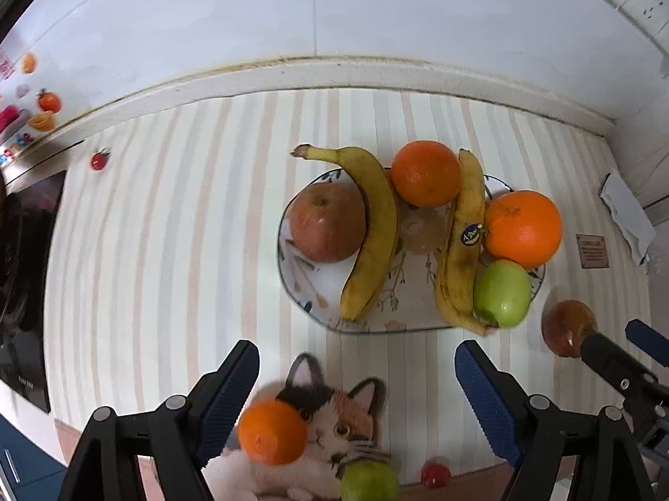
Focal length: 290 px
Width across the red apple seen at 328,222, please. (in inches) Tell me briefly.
The red apple seen at 328,222 measures 2.5 in across.

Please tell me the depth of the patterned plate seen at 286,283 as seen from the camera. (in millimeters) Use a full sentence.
Looking through the camera, the patterned plate seen at 286,283 is about 244 mm away.

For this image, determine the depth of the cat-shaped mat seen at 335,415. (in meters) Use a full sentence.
Looking through the camera, the cat-shaped mat seen at 335,415 is about 0.249 m away.

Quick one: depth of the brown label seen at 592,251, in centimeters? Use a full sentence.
The brown label seen at 592,251 is at a depth of 30.9 cm.

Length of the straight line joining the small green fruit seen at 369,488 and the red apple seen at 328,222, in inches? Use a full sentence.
Taking depth into account, the small green fruit seen at 369,488 and the red apple seen at 328,222 are 9.0 in apart.

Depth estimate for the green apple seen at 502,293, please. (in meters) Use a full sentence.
In this image, the depth of the green apple seen at 502,293 is roughly 0.212 m.

